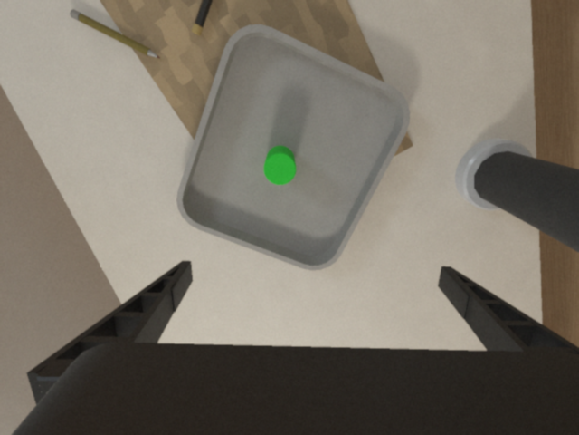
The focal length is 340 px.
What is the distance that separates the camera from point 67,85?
395mm

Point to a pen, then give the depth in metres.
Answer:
[112, 33], 0.368 metres

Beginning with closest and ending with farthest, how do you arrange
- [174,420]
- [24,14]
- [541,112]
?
[174,420] → [24,14] → [541,112]

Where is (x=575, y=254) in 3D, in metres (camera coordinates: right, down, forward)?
(0.562, 0.072, 0.659)

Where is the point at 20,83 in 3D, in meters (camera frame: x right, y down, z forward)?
(-0.316, -0.156, 0.394)

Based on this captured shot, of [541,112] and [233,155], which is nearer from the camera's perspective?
[233,155]

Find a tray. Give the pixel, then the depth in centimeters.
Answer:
[304, 120], 40.8 centimeters

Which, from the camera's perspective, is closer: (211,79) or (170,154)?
(211,79)

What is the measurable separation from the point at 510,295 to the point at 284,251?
0.352m

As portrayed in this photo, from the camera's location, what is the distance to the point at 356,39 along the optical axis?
1.252 ft

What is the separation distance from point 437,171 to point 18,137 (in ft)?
2.655

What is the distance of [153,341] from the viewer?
0.099 m

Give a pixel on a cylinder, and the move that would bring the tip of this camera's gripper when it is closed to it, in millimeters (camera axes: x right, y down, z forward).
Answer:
[280,165], offset (-21, -80, 236)

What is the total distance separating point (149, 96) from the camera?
0.401 metres

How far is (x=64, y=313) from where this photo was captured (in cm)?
69.2

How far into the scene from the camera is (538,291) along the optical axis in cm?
50.5

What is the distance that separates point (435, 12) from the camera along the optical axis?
1.234 ft

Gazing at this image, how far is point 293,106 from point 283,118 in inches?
0.71

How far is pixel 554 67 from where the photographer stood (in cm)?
58.6

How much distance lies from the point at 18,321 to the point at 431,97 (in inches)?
29.47
